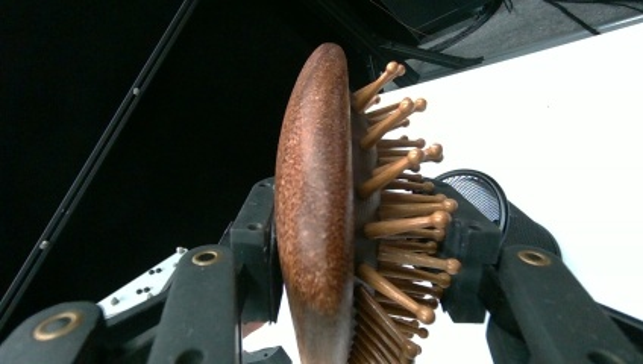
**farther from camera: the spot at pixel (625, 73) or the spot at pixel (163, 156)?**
Probably the spot at pixel (163, 156).

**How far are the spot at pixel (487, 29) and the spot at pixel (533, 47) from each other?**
Somewhere around 29.2 cm.

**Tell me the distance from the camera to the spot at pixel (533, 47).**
That's 121.3 cm.

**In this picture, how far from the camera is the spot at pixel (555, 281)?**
Around 6.2 cm.

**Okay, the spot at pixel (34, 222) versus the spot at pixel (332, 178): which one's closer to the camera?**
Looks like the spot at pixel (332, 178).

